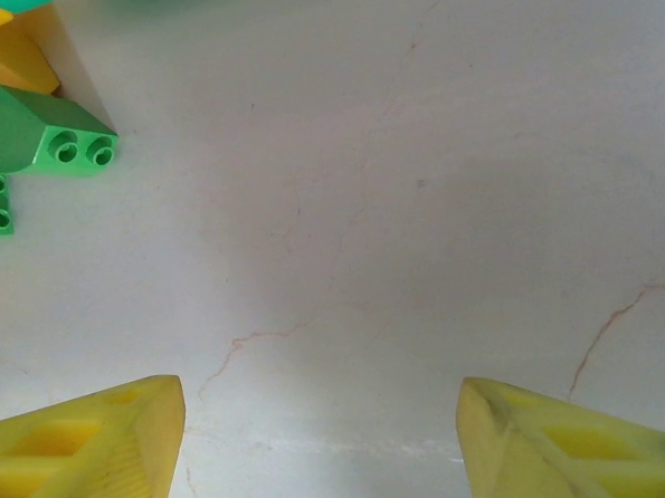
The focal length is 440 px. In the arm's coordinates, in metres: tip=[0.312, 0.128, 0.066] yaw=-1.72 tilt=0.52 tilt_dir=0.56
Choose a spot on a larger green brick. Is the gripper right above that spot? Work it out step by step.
Larger green brick: at (35, 134)
Spot straight below the gripper: (377, 332)
Gap right in the image ≈ -0.113 m
Gap up in the image ≈ 0.065 m
Image right, in the arm's axes = (cos(yaw), sin(yaw)) = (cos(-1.72), sin(-1.72)) = (-0.149, -0.989)
Image up, in the arm's axes = (-sin(yaw), cos(yaw)) = (0.989, -0.149)
Move = gap right × image right + gap up × image up = -0.113 × (-0.149, -0.989) + 0.065 × (0.989, -0.149) = (0.081, 0.102) m
Goal = tip + move = (0.312, 0.128) + (0.081, 0.102) = (0.393, 0.230) m
Distance to move = √(0.081² + 0.102²) = 0.130 m
Lined up (within 0.02 m)? 0.130 ≥ 0.02, so no
